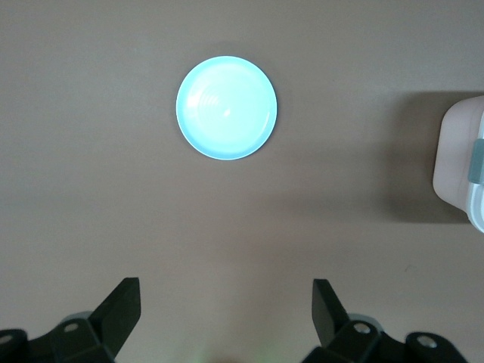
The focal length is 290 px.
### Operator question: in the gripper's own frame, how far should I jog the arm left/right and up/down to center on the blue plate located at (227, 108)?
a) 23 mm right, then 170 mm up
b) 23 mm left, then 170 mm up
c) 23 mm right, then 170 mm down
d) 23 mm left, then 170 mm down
b)

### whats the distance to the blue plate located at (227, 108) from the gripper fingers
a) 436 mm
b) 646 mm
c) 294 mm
a)

